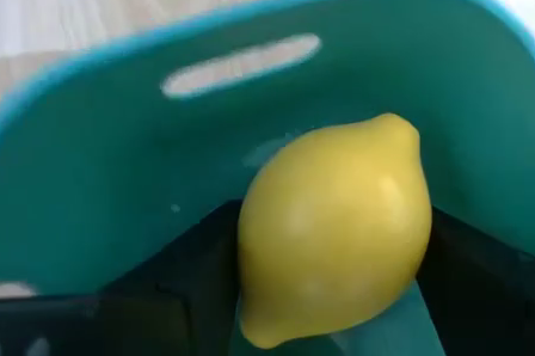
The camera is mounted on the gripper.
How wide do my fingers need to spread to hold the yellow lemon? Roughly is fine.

Approx. 43 millimeters.

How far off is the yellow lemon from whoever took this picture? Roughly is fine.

Approx. 77 millimeters.

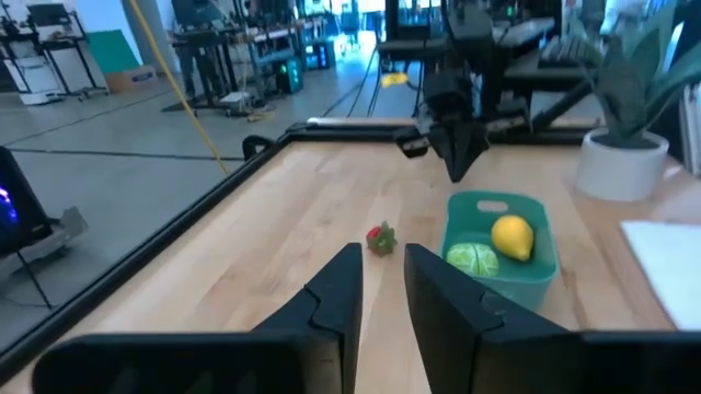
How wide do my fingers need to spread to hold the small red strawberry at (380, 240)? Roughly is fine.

Approx. 37 millimeters.

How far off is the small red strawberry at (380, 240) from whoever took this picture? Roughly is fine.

Approx. 421 millimeters.

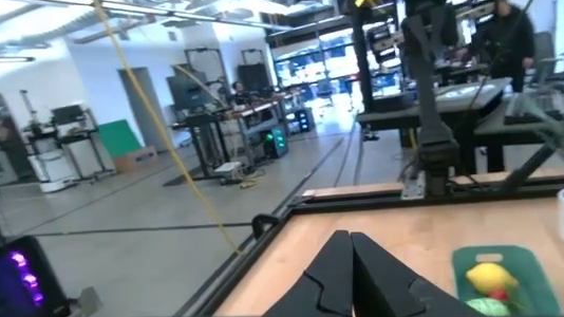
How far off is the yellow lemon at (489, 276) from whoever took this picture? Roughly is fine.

Approx. 445 millimeters.

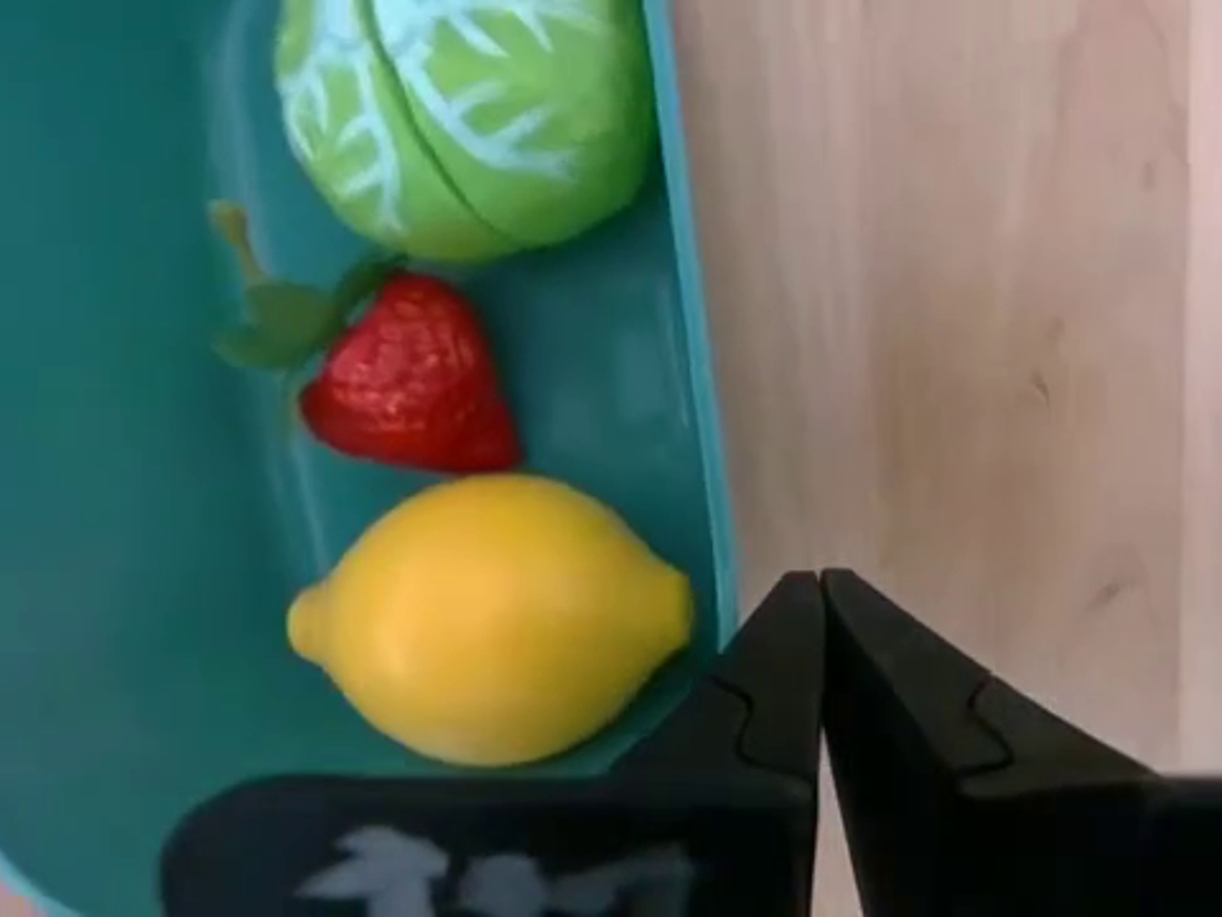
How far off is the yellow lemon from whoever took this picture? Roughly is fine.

Approx. 108 millimeters.

